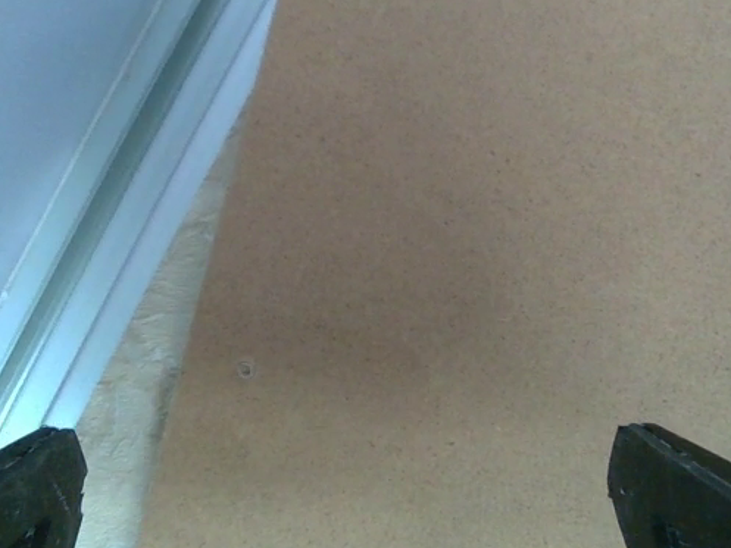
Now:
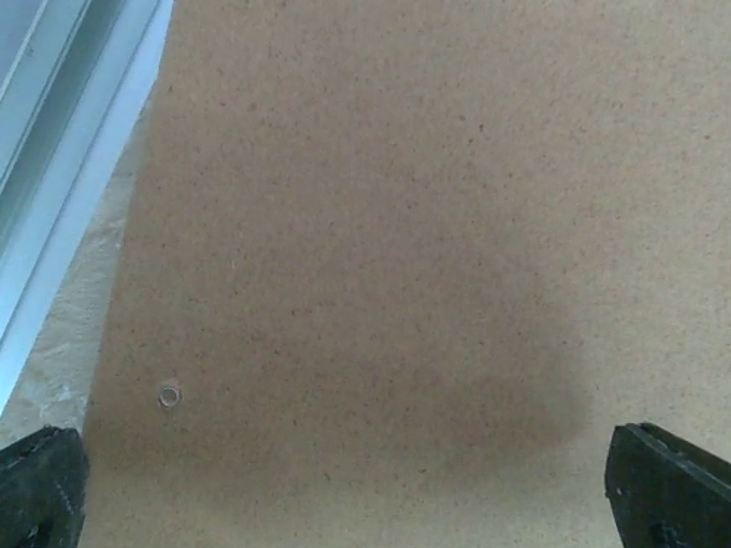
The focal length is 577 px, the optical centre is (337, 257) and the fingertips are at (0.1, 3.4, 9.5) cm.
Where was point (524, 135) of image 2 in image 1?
[543, 169]
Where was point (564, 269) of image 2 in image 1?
[574, 279]
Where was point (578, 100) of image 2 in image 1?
[589, 141]
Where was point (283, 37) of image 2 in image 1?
[348, 83]
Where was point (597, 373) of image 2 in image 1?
[601, 369]
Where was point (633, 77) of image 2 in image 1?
[635, 123]
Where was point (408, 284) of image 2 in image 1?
[443, 287]
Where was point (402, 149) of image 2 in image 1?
[442, 176]
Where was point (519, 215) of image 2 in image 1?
[538, 234]
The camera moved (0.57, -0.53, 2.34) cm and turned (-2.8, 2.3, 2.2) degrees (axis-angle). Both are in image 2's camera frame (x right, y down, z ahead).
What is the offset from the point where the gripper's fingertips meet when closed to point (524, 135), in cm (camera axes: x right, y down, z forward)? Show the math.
Same point in image 1: (543, 169)
Lens distortion: small
Corrected for the turn = (543, 169) rotated by (2.8, -2.3, -2.2) degrees = (515, 134)
Shift in x = 515 - 524 = -9 px, too small to triangulate
Estimated depth ~ 10.7 cm
Right of the camera = (x - centre x) * depth / focal length = (524 - 337) * 10.7 / 577 = 3.5 cm
Down from the camera = (y - centre y) * depth / focal length = (135 - 257) * 10.7 / 577 = -2.3 cm
From the fingertips = (right, down, depth) - fingertips = (3.5, -2.3, 10.7) - (0.1, 3.4, 9.5) = (3.4, -5.7, 1.2) cm
Would the fingertips close on that exact spot? no
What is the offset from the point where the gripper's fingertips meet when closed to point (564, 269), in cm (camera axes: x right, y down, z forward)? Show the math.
Same point in image 1: (574, 279)
Lens distortion: small
Corrected for the turn = (574, 279) rotated by (2.8, -2.3, -2.2) degrees = (547, 242)
Shift in y = 242 - 269 = -27 px
Pixels from centre = 242 - 257 = -15 px
Depth = (focal length * move down - pixels from centre * move ahead) / shift = (577 * (-0.53) - (-15) * 2.34) / (-27) = (-305.81 - (-35.1)) / (-27) = -270.71 / (-27) = 10.0 cm
Right of the camera = (x - centre x) * depth / focal length = (564 - 337) * 10.0 / 577 = 3.9 cm
Down from the camera = (y - centre y) * depth / focal length = (269 - 257) * 10.0 / 577 = 0.2 cm
From the fingertips = (right, down, depth) - fingertips = (3.9, 0.2, 10.0) - (0.1, 3.4, 9.5) = (3.8, -3.2, 0.5) cm
Would the fingertips close on that exact spot? no
